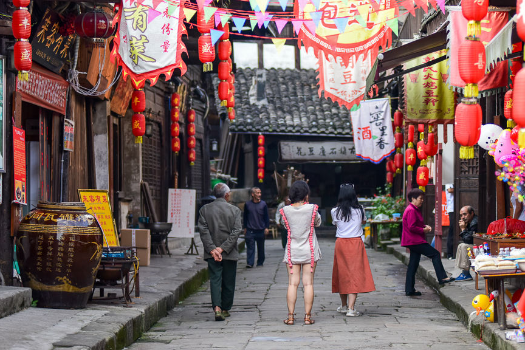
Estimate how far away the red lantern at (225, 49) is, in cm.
1467.2
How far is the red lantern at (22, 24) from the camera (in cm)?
978.1
